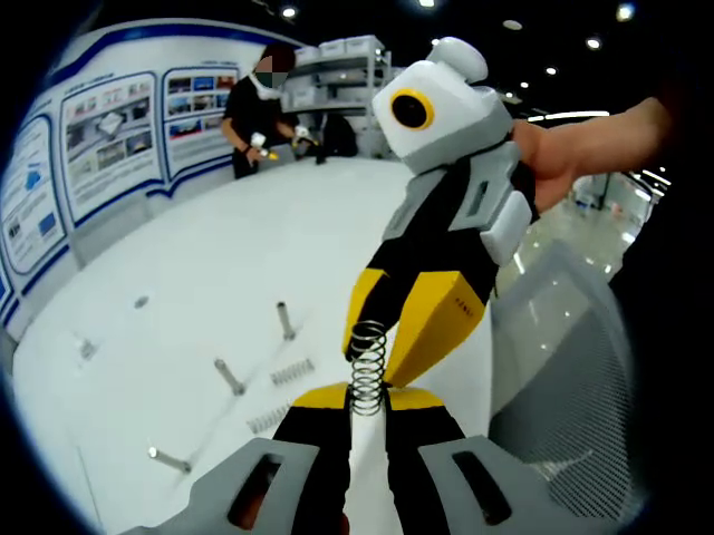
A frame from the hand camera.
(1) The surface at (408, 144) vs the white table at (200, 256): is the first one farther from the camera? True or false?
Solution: False
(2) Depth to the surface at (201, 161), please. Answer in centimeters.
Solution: 176.1 cm
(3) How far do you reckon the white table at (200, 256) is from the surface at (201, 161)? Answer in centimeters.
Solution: 207.6 cm
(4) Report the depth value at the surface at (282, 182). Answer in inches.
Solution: 39.8 in
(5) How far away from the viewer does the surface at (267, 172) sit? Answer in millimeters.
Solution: 1258 mm
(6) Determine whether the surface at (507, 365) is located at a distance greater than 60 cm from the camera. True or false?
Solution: False
